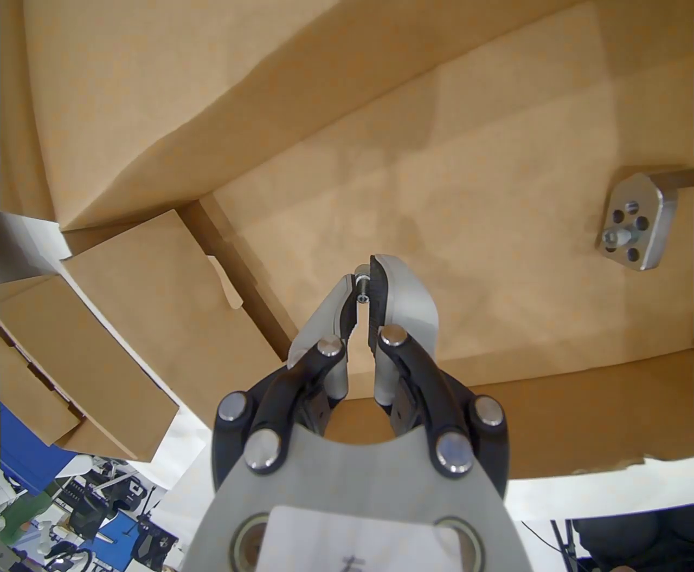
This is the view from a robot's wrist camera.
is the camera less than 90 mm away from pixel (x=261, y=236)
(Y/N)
N.

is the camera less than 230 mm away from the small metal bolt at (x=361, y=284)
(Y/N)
Y.

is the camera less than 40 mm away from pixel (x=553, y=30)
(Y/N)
N.

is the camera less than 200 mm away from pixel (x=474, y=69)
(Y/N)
Y.

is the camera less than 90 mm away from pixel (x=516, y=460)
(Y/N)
N.

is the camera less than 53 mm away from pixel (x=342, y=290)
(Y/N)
N.

